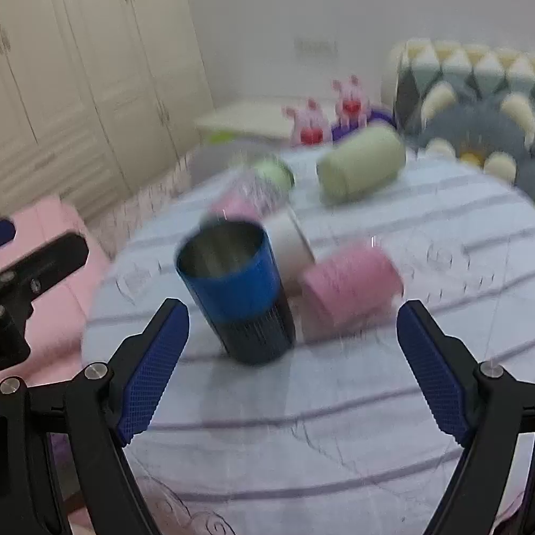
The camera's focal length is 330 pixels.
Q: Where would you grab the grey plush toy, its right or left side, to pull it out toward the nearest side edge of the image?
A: right
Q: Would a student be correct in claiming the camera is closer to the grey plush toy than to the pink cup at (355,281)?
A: no
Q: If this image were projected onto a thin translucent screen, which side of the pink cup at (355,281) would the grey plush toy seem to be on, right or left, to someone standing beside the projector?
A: right
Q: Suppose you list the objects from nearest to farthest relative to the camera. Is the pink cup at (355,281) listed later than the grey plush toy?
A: no
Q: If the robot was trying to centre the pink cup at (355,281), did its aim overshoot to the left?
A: yes
